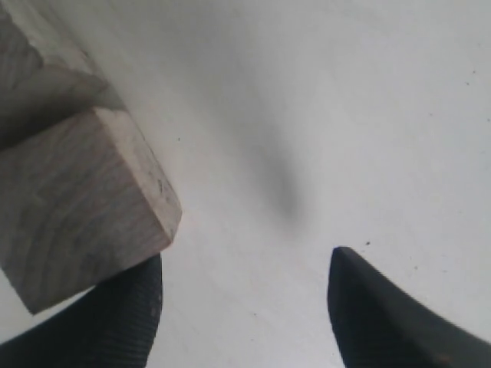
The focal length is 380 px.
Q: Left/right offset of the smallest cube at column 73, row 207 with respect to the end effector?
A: Relative to the jaws, the side-to-side position of the smallest cube at column 73, row 207 is 0.044m to the left.
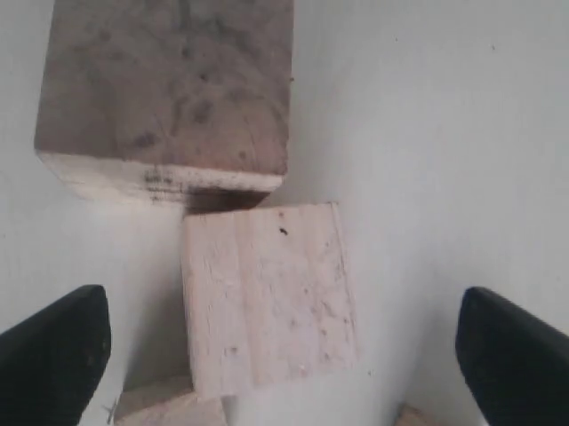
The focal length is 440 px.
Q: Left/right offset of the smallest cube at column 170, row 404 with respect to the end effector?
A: Relative to the jaws, the side-to-side position of the smallest cube at column 170, row 404 is 0.044m to the left.
